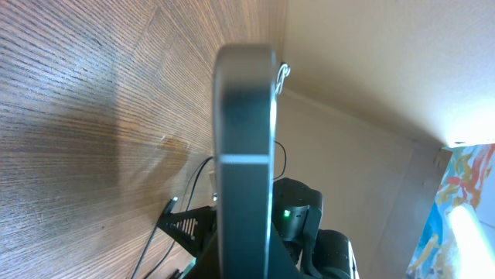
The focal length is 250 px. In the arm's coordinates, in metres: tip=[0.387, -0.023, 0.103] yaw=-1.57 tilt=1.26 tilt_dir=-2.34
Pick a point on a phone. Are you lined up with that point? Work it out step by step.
Phone: at (244, 155)
Going straight down, the gripper lands at: (3, 110)
Offset right in the picture ≈ 0.011 m
Offset up in the picture ≈ 0.051 m (measured in the arm's xy plane; from this camera angle, the point appears below the landing spot)
Picture right, in the arm's axes = (cos(yaw), sin(yaw)) = (cos(-1.57), sin(-1.57)) = (0.001, -1.000)
Picture up, in the arm's axes = (-sin(yaw), cos(yaw)) = (1.000, 0.001)
Move = offset right × picture right + offset up × picture up = 0.011 × (0.001, -1.000) + 0.051 × (1.000, 0.001) = (0.051, -0.011) m
Target = tip + move = (0.387, -0.023) + (0.051, -0.011) = (0.438, -0.034) m
Length of the move = √(0.051² + (-0.011)²) = 0.052 m
Lined up (within 0.02 m)? 0.052 ≥ 0.02, so no
